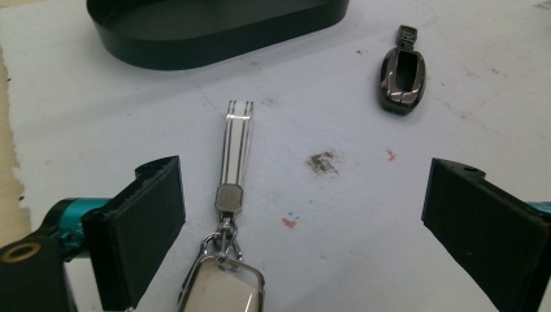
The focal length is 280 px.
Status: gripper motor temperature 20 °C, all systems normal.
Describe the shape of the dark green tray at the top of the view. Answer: Elongated with rounded ends.
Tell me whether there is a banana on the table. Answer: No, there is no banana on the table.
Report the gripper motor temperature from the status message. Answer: The gripper motor temperature is 20 °C.
If I'm looking through this camera, how far away is the silver keychain near (233, 195)? Answer: Around 174 millimetres.
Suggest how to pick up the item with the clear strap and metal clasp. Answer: Grip it gently by the strap.
